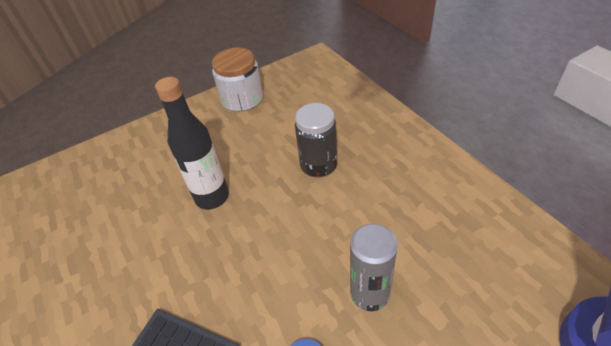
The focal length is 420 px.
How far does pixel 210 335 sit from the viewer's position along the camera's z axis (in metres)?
0.534

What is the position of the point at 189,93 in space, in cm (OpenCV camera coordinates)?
(-68.2, -46.7, 244.1)

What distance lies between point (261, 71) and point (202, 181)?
0.394m

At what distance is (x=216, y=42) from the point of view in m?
2.797

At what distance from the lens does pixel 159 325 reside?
545mm

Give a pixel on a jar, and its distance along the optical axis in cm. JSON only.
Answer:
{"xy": [316, 139], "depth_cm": 64.2}

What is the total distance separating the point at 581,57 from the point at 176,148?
215.4 cm

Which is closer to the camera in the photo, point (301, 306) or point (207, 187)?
point (301, 306)

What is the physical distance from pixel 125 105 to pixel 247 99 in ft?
6.074

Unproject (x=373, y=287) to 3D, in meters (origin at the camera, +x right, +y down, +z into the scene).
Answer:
(0.081, 0.137, 0.497)

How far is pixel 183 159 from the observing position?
0.599 metres

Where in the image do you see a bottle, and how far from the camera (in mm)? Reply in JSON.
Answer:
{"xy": [192, 148], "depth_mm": 585}

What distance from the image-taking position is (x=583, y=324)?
1.595 feet

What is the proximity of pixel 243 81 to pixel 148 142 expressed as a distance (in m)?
0.221

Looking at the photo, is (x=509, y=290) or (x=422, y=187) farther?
(x=422, y=187)

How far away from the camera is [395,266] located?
59.3 cm

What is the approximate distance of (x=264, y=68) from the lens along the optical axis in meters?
0.944

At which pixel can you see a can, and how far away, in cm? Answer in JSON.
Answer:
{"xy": [372, 266], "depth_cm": 45.9}

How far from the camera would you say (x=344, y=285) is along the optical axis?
579 millimetres

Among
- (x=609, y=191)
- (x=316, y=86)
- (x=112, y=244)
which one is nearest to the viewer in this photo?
(x=112, y=244)
